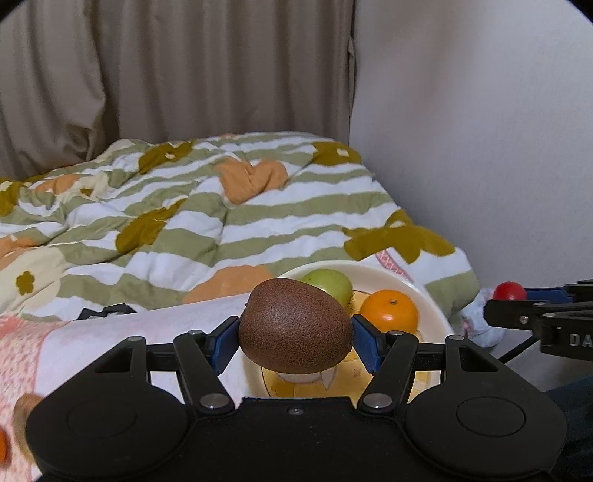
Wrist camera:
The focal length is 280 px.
Distance of the surface at (219, 357) from the lens? Tell me briefly.

Depth: 10.8 cm.

What is the true 3D distance from the surface at (329, 286) to the surface at (144, 184)? Tell me briefly.

Approximately 78.6 cm.

Range to the surface at (370, 165)? Tell me briefly.

I'd estimate 111.4 cm.

